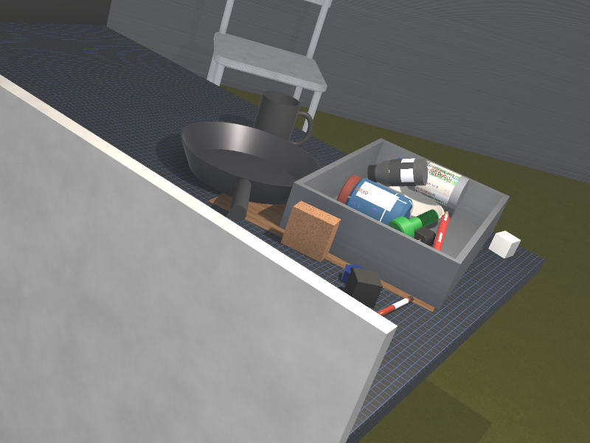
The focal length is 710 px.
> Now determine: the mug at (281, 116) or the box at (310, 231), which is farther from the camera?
The mug, it's more distant.
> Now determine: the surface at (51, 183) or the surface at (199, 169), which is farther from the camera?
The surface at (199, 169), it's more distant.
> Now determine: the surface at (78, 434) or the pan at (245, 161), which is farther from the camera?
The pan at (245, 161), it's more distant.
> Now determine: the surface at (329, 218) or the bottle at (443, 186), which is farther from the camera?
The bottle at (443, 186), it's more distant.
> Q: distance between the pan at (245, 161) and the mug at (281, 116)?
Around 108 millimeters, point to point.
